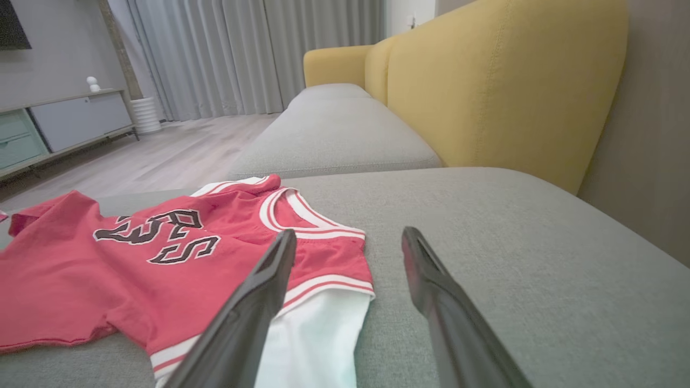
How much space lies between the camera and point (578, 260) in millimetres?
249

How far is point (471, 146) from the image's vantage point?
1.956 ft

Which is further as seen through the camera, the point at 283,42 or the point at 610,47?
the point at 283,42

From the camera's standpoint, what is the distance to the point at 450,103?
0.654 metres

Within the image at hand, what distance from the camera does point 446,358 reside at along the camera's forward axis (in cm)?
6.6

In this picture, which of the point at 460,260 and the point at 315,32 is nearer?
the point at 460,260

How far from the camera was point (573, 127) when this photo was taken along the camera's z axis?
0.547 m

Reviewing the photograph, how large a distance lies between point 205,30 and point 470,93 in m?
3.648

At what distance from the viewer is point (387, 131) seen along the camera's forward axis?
30.64 inches

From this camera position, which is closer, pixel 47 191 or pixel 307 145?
pixel 307 145

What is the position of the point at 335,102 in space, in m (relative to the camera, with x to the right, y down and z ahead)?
(-0.050, -0.571, 1.329)

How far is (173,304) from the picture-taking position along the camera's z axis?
0.207 meters

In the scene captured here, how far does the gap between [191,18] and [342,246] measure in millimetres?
3967

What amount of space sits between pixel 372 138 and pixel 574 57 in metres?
0.440

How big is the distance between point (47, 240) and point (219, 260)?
0.775 ft

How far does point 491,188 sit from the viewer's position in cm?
38.4

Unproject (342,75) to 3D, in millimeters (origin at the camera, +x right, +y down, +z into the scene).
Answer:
(-35, -1364, 2569)

